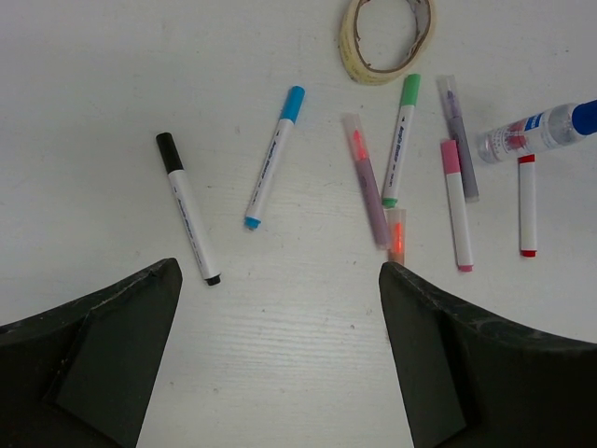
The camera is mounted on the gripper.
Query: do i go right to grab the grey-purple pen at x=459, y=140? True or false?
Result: true
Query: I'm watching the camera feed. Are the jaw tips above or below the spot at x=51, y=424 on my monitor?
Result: In the image, the jaw tips are above the spot at x=51, y=424.
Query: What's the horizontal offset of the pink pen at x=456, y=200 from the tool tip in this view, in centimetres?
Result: Probably 15.6 cm to the right.
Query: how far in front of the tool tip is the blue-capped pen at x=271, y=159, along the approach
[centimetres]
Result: The blue-capped pen at x=271, y=159 is 14.9 cm ahead.
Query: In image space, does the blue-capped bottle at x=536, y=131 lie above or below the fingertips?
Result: In the 2D image, the blue-capped bottle at x=536, y=131 is above the fingertips.
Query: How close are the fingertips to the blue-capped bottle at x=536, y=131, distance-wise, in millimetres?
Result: approx 261 mm
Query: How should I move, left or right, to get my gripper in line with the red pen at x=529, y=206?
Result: Easy: right.
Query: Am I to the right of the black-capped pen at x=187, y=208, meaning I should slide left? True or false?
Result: true
